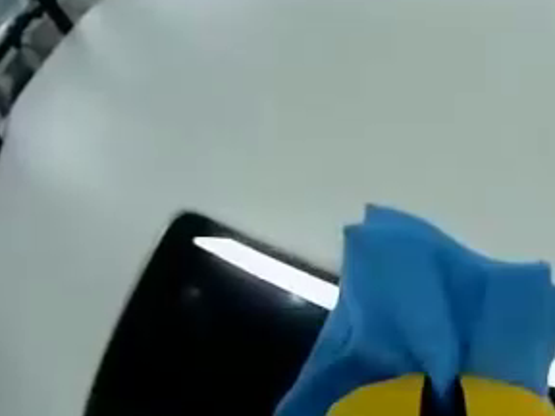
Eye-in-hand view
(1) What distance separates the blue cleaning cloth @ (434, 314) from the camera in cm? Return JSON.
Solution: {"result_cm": 11}
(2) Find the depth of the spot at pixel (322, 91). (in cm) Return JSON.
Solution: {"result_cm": 22}
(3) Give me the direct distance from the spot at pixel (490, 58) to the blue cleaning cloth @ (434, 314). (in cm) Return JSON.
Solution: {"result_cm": 15}
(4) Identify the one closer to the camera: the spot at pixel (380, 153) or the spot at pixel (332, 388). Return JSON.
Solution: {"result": "spot at pixel (332, 388)"}
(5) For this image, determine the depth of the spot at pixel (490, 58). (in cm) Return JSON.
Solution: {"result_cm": 18}
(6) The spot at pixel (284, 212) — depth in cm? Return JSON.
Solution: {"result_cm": 19}
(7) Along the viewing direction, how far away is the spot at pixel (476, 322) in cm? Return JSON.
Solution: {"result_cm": 10}
